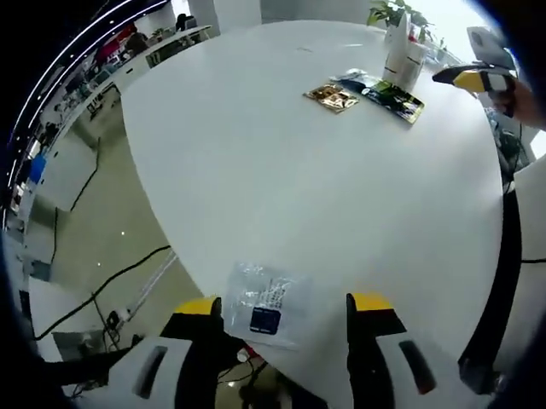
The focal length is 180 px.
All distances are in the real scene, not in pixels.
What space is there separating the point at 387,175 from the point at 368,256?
0.092m

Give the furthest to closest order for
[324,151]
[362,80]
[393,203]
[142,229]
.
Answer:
1. [142,229]
2. [362,80]
3. [324,151]
4. [393,203]

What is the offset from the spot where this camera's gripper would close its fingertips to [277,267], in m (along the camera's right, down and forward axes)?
(0.000, -0.009, 0.018)

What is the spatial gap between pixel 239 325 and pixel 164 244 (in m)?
1.055

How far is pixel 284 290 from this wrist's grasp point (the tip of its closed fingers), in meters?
0.015

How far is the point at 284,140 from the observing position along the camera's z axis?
0.187 metres

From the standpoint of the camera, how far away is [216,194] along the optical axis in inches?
6.61

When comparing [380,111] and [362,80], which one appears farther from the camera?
[362,80]

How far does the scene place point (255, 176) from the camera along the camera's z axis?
0.172m

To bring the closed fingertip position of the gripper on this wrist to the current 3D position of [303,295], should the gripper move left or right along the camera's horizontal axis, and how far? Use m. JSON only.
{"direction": "right", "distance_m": 0.020}

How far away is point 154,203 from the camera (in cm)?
17.0

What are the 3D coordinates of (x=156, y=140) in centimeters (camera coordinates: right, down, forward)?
(-18.9, -11.6, 20.8)

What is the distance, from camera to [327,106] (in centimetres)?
20.7

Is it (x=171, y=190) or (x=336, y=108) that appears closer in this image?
(x=171, y=190)

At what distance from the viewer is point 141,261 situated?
0.889 m

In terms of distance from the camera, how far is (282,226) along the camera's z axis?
154mm

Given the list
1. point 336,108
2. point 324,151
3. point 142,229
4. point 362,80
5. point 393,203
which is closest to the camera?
point 393,203

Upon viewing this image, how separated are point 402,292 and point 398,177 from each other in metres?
0.121

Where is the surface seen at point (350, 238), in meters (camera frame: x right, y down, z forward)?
(0.060, 0.019, 0.148)

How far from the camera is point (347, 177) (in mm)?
168

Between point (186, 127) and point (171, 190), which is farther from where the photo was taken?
point (186, 127)

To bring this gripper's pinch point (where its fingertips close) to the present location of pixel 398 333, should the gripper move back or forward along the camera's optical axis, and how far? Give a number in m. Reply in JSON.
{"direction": "back", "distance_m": 0.066}

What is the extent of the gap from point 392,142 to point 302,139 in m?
0.119

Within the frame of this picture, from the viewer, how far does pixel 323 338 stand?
0.394ft

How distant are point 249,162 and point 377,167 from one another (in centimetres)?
13.8

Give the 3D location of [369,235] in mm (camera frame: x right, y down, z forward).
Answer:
(79, 17, 147)

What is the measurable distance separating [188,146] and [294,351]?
0.818 ft
